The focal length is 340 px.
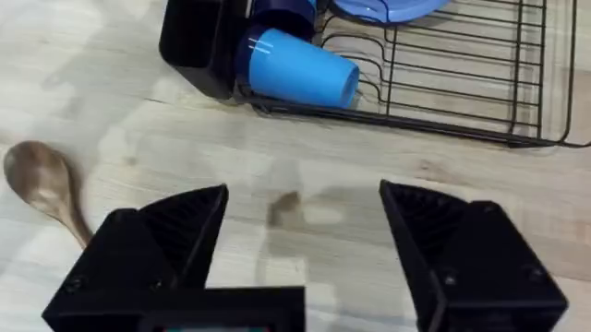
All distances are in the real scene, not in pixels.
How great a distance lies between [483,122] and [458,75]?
7.0cm

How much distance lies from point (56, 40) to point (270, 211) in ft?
1.23

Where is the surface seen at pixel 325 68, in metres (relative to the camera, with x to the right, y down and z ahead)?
(0.026, -0.094, 0.340)

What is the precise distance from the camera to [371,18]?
435mm

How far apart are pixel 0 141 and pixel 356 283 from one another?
494mm

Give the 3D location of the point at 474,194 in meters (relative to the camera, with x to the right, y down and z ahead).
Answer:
(0.221, 0.042, 0.428)

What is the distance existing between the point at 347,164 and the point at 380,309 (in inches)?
7.13

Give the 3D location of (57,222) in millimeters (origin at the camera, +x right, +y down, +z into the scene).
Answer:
(-305, 78, 426)

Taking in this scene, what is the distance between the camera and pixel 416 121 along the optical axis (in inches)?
14.59

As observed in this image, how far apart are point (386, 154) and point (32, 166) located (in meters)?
0.45

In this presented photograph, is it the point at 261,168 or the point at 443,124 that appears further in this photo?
the point at 261,168

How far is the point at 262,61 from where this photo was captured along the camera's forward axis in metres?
0.35

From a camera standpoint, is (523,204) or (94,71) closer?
(523,204)

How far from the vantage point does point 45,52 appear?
45.9cm

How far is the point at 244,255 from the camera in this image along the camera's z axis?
41.9 cm

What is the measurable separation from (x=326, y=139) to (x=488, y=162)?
0.687 feet

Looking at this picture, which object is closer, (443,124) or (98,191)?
(443,124)

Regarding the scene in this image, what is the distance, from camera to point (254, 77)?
36.2 cm

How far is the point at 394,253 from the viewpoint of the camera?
418mm

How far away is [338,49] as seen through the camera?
0.45 metres

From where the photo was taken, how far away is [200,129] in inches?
17.40
